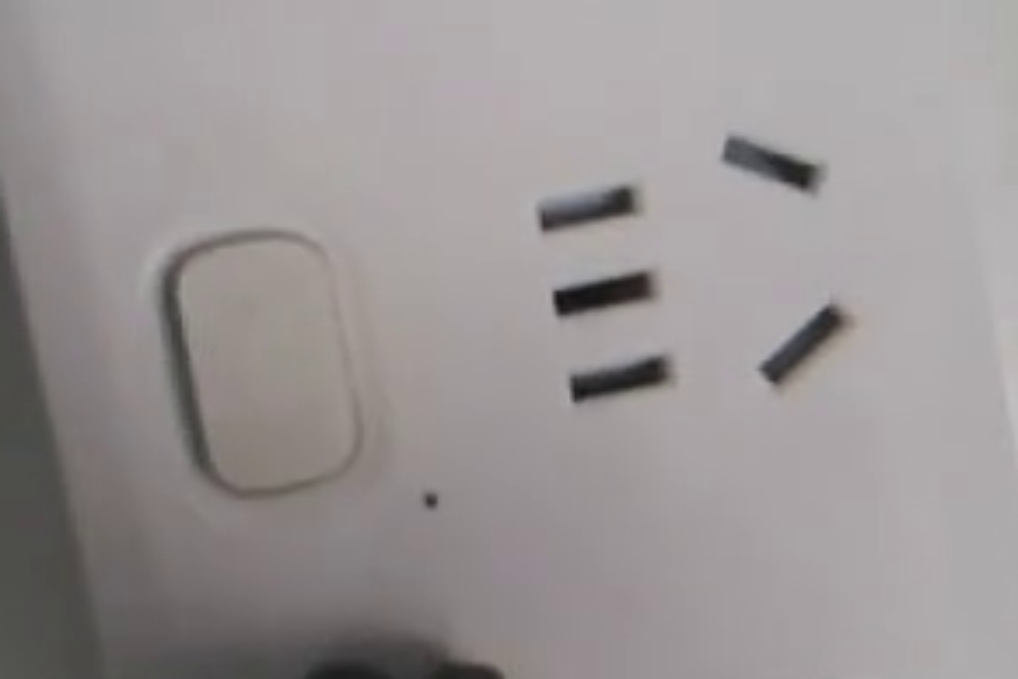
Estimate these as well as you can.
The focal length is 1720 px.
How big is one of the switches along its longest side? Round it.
around 0.02 metres
